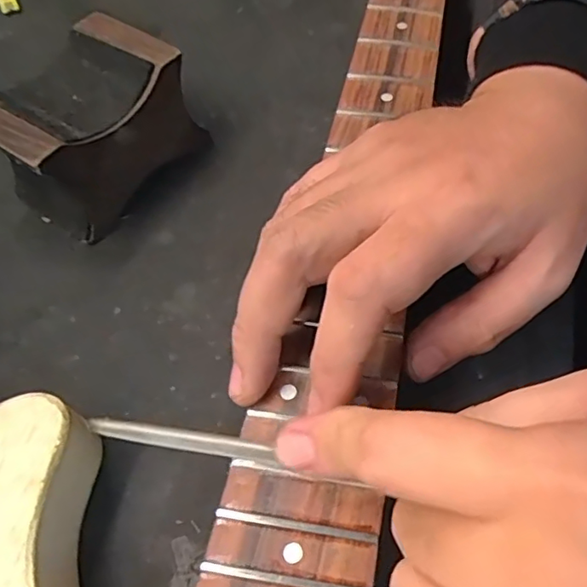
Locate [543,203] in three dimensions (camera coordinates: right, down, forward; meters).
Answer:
(0.092, -0.033, 0.199)

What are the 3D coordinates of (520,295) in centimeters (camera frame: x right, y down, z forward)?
(8.6, 0.1, 20.3)

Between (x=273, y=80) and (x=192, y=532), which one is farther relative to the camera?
(x=273, y=80)

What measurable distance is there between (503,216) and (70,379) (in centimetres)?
20.1

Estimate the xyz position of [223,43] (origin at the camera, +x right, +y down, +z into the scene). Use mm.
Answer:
(-45, -168, 394)

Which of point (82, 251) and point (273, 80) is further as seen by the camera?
point (273, 80)

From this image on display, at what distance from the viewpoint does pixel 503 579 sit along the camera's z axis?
0.118 meters

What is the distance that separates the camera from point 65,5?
428 millimetres

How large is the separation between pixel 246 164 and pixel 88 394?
15.0 centimetres

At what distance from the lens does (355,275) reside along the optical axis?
0.576 ft

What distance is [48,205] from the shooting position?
0.317 m

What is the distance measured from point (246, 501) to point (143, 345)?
4.36 inches

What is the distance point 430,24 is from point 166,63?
0.487ft

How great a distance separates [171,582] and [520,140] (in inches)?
8.38

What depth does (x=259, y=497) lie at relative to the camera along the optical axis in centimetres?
18.9

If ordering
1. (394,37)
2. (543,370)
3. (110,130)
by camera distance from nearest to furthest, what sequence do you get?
(543,370) < (110,130) < (394,37)

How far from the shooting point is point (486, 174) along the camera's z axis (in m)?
0.194

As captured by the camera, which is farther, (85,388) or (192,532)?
(85,388)

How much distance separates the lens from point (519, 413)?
15.2 centimetres

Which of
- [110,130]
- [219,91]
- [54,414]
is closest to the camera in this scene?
[54,414]

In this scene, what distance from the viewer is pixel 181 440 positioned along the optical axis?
0.622 ft

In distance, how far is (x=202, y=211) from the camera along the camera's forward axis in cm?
31.3

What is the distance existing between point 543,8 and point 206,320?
0.716 ft
